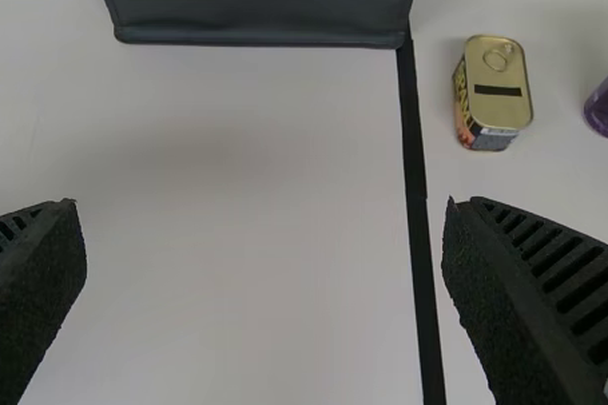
[INFO] distance from camera to the Spam can near <489, 79> (mm): 475
[INFO] estimated width of the Spam can near <489, 79> (mm): 64
[INFO] longest extent of the Spam can near <489, 79> (mm): 109
